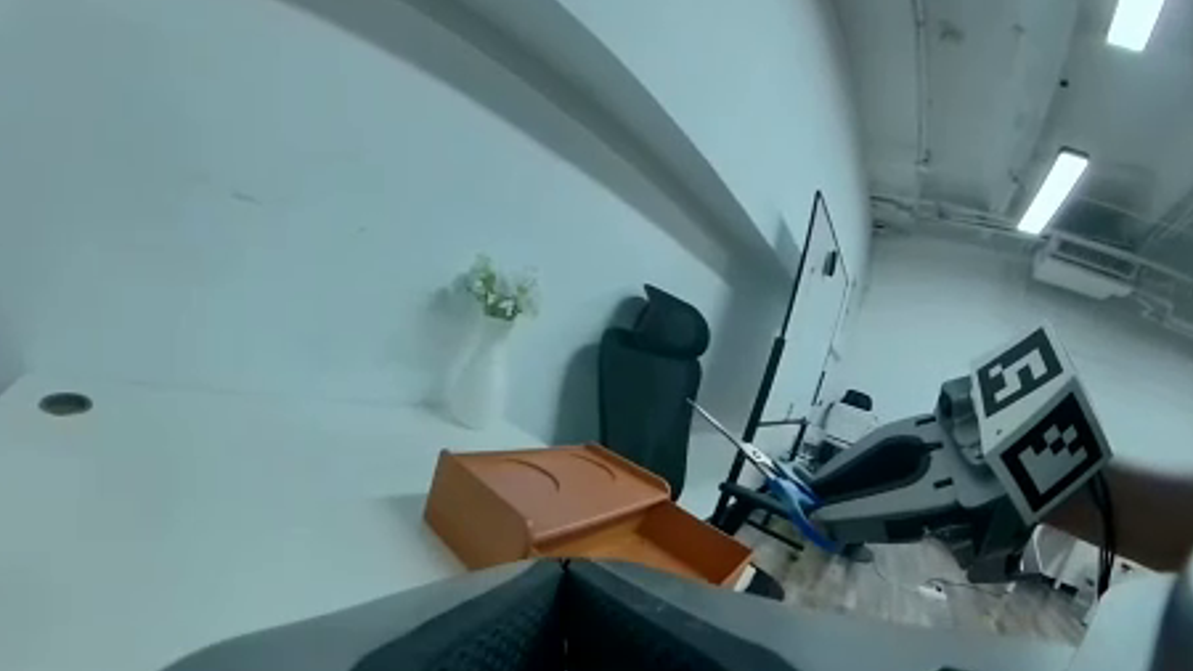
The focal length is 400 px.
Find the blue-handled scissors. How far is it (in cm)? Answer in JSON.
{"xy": [780, 481], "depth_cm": 25.5}
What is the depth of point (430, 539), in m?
0.375
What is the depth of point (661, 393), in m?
1.212
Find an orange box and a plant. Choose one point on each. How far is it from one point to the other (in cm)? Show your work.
Orange box: pixel (555, 499), depth ~ 38.3 cm
Plant: pixel (502, 298), depth ~ 70.5 cm
Offset in the image plane ~ 27.6 cm
Depth offset = 70.5 - 38.3 = 32.2 cm
Straight-line distance = sqrt(offset in the image plane**2 + depth offset**2) = sqrt(27.6**2 + 32.2**2) = 42.4 cm
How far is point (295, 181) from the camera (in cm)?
50.2
